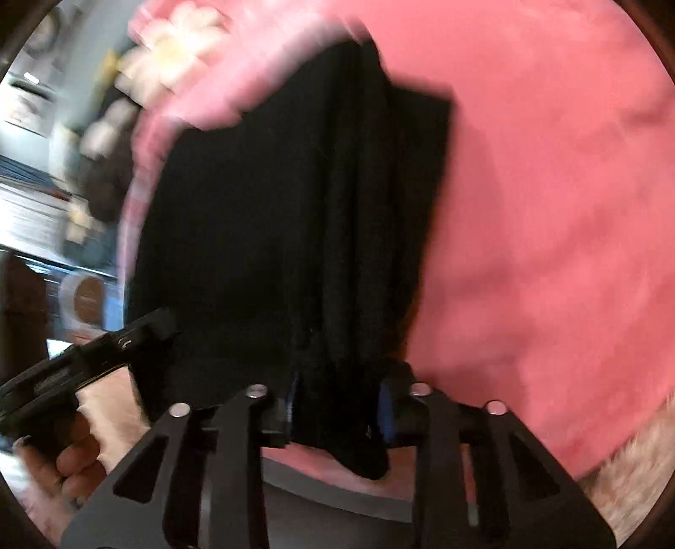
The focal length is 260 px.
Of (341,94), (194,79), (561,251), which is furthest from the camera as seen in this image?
(194,79)

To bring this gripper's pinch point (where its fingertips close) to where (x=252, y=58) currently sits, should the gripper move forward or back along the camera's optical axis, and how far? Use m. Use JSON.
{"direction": "forward", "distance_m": 0.164}

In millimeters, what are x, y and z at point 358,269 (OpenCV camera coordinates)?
(8, -2, 108)

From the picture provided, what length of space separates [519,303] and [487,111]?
0.107 metres

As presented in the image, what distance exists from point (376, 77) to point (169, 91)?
0.986 metres

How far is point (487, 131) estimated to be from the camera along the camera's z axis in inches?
4.31

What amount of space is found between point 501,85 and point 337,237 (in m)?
0.143

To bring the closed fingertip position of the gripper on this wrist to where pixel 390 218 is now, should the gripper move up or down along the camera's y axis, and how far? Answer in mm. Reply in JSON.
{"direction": "up", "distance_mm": 61}

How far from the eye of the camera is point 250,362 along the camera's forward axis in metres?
0.136

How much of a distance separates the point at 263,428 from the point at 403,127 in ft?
0.494

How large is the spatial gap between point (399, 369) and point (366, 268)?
0.138 feet

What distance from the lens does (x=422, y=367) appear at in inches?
4.74

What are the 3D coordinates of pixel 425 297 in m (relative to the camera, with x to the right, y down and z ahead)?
(0.043, 0.011, 0.123)

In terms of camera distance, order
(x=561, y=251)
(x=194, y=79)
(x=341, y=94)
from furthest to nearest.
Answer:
1. (x=194, y=79)
2. (x=341, y=94)
3. (x=561, y=251)

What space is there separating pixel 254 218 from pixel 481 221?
4.81 inches

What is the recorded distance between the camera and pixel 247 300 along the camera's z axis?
0.142m

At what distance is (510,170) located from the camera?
0.104m

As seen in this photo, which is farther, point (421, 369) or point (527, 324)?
point (421, 369)

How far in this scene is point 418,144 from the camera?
12.2 cm

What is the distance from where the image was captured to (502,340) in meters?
0.104

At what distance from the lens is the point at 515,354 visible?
0.326ft

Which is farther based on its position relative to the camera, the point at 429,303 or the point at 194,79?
the point at 194,79

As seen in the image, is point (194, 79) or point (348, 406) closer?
point (348, 406)

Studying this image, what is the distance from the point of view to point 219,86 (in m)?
0.353

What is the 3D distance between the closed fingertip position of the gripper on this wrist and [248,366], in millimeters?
55

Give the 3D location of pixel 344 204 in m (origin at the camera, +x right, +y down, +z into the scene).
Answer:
(0.002, -0.031, 0.112)

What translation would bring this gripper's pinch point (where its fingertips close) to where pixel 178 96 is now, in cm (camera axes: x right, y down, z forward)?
(-56.5, -66.6, 50.8)
